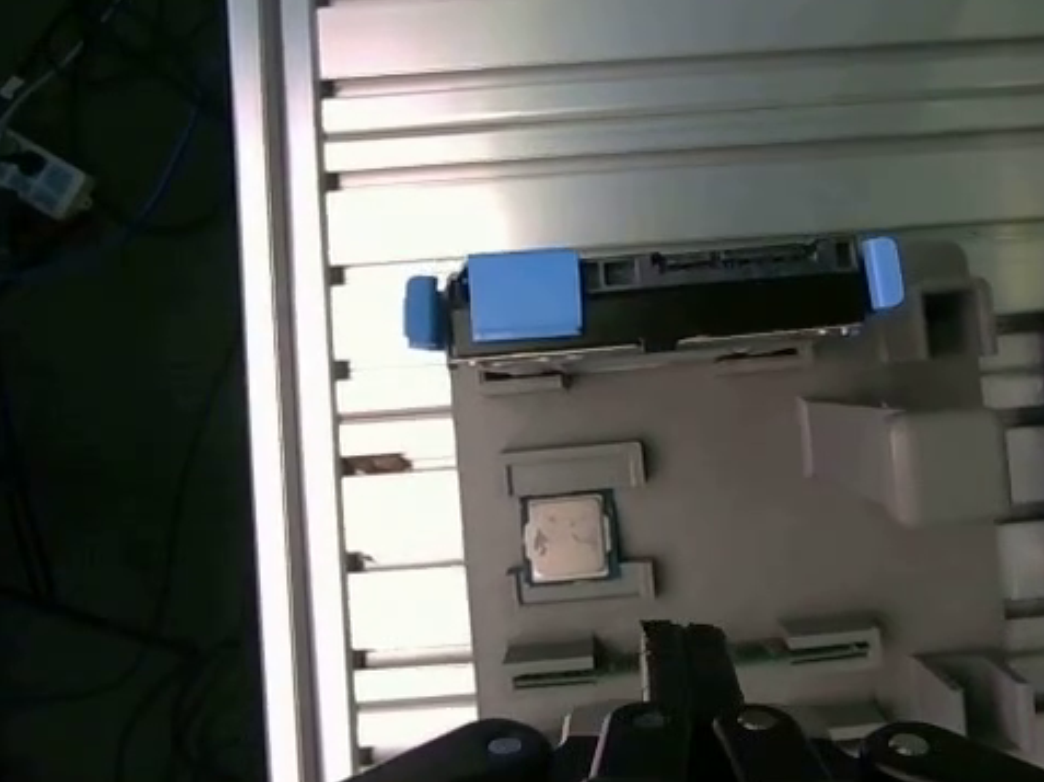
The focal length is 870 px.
To fit around the small processor chip, the fingers should spread 3.5cm.
As for the grey holder plate and the disk, the farther away is the grey holder plate.
The estimated depth of the table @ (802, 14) from the camera is 37.0cm.
